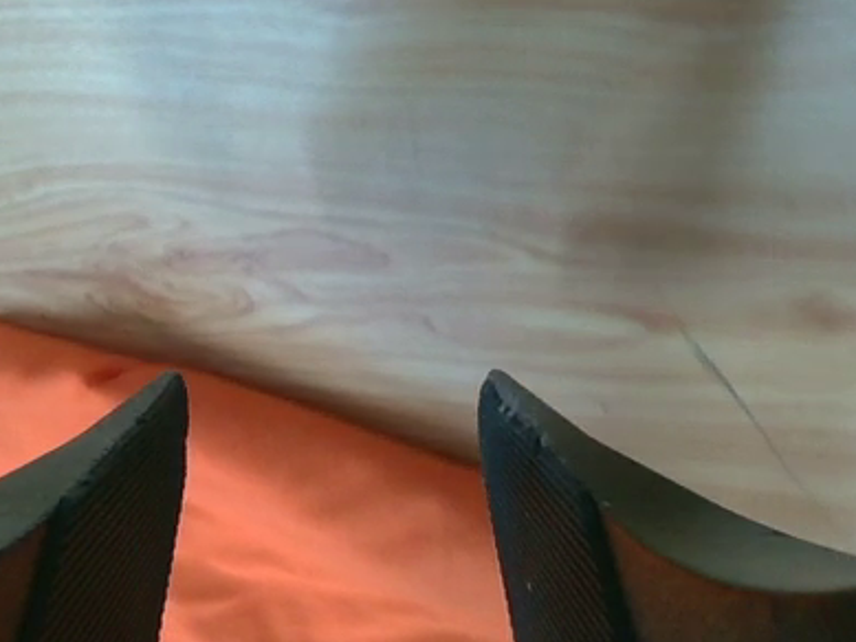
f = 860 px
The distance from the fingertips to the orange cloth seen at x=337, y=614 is 0.142m.
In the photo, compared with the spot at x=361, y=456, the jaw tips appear higher.
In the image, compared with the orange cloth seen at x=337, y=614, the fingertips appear higher.
